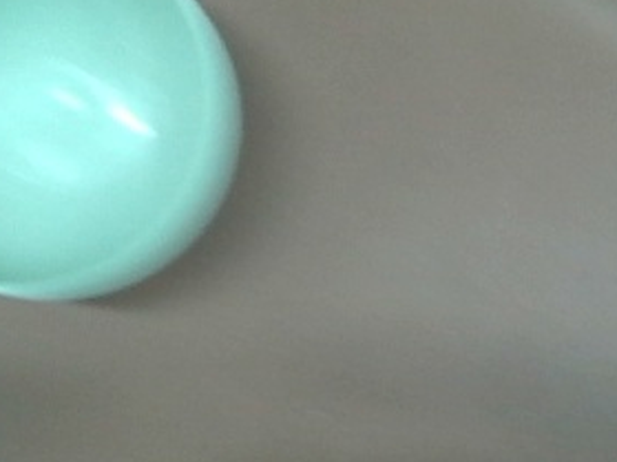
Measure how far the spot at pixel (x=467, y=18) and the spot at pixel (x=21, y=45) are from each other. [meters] 0.193
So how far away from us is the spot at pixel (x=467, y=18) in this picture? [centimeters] 39.2
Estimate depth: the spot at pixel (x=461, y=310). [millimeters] 386
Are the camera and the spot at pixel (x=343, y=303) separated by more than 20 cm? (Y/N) Y.
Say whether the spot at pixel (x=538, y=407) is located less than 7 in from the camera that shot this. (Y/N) N.
